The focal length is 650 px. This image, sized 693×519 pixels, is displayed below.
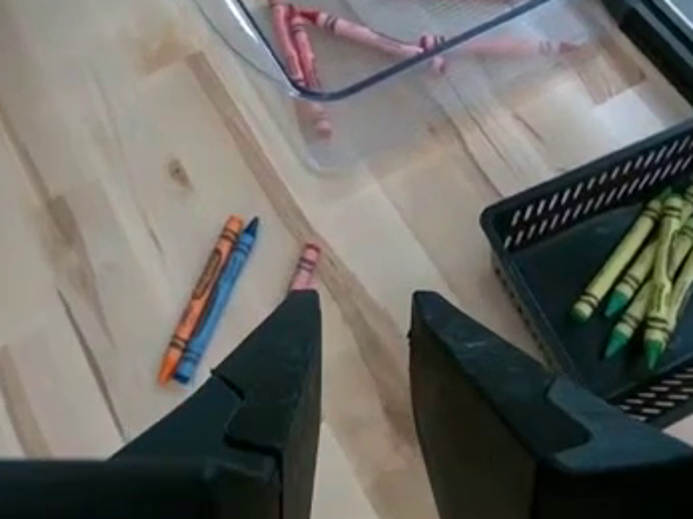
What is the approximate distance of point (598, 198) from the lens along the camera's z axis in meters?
0.333

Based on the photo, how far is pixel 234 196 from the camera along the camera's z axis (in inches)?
13.79

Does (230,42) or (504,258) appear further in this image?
(230,42)

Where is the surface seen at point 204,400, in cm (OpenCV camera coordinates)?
(-1.5, 1.5, 6.9)

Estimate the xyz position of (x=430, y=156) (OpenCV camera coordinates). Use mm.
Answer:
(46, -58, 363)

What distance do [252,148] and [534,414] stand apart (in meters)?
0.310

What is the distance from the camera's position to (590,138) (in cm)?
37.0

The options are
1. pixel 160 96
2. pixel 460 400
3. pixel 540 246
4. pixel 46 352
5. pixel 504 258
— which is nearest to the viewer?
pixel 460 400

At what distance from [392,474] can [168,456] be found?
26.6 cm

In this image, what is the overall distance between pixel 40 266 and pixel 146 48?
144 millimetres

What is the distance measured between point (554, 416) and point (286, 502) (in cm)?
2.8

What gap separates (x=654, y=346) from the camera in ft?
1.046

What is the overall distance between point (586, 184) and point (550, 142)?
6.3cm

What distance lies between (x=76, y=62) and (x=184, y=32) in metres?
0.067

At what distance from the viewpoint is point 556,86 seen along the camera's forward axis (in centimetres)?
38.0

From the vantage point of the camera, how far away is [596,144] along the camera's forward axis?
1.210 ft

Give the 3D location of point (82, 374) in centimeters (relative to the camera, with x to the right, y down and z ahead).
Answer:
(-13.0, 5.6, 31.7)

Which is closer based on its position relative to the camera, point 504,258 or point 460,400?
point 460,400

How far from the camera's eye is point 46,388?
0.314 meters

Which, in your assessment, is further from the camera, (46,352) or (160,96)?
(160,96)

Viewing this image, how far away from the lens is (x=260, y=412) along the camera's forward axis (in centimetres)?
6.7

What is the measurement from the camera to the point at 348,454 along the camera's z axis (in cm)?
31.1

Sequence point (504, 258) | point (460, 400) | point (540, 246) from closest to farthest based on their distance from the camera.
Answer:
1. point (460, 400)
2. point (504, 258)
3. point (540, 246)
